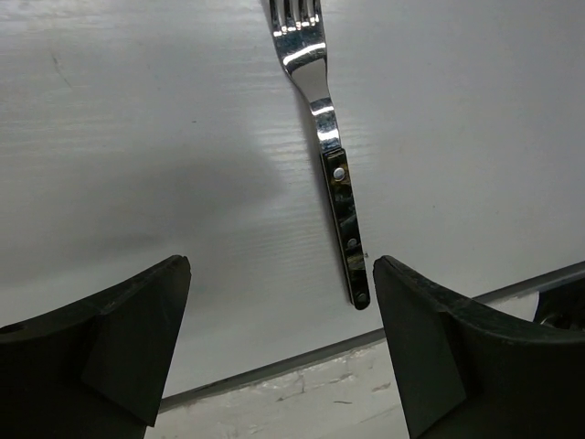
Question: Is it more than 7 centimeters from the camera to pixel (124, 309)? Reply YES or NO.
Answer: YES.

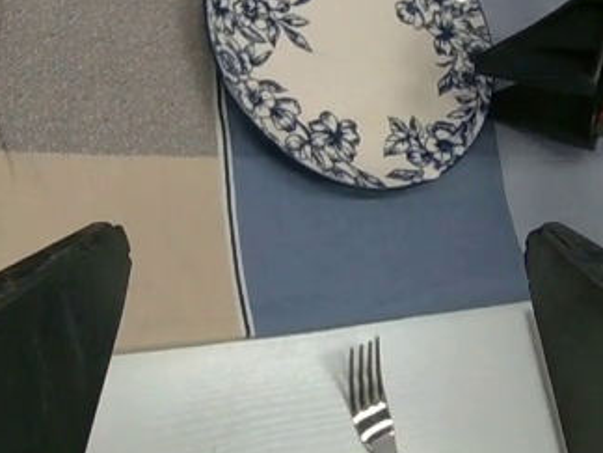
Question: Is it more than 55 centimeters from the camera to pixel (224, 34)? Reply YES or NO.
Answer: NO.

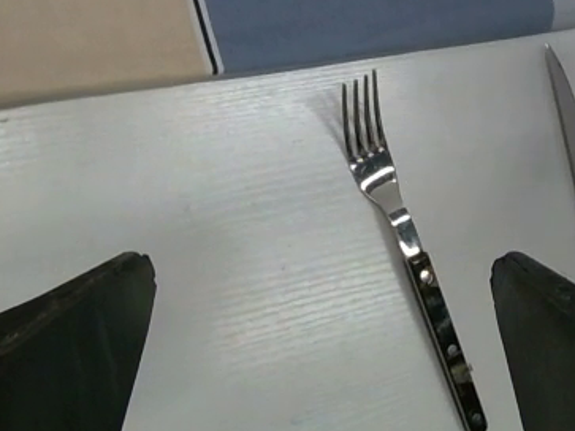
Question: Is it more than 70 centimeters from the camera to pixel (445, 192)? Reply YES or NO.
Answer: NO.

